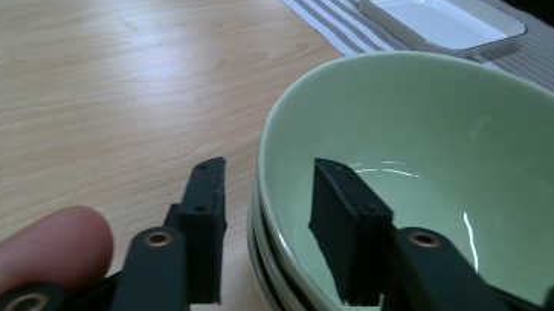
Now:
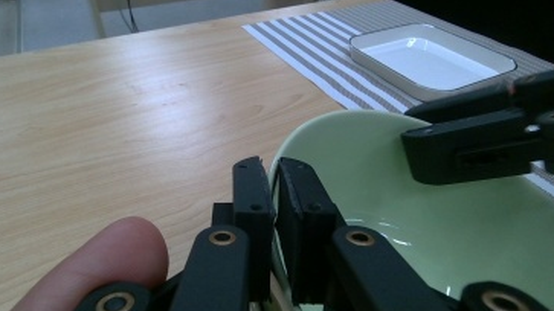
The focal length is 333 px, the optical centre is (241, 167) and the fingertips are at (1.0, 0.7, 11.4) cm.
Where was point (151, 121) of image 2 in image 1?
[148, 61]
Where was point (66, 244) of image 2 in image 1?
[59, 186]
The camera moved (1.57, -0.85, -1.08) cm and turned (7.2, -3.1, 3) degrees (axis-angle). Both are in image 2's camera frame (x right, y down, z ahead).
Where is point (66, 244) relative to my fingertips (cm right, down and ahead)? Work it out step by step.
Same point in image 1: (59, 186)
Lens distortion: small
With the camera's turn undone = (59, 186) rotated by (-7.2, 3.1, -3) degrees = (81, 236)
Disparity in x = 81 - 66 = 15 px
Pixels from centre = 81 - 241 = -160 px
Depth = (focal length · move right - pixels from centre · move ahead) / disparity = (333 · 1.57 - (-160) · (-1.08)) / 15 = (522.81 - 172.8) / 15 = 350.01 / 15 = 23.3 cm
Right of the camera ≈ -12.4 cm
Down from the camera ≈ 5.4 cm
From the fingertips = (right, down, depth) - fingertips = (-12.4, 5.4, 23.3) - (1.0, 0.7, 11.4) = (-13.4, 4.7, 11.9) cm
Between the fingers? no
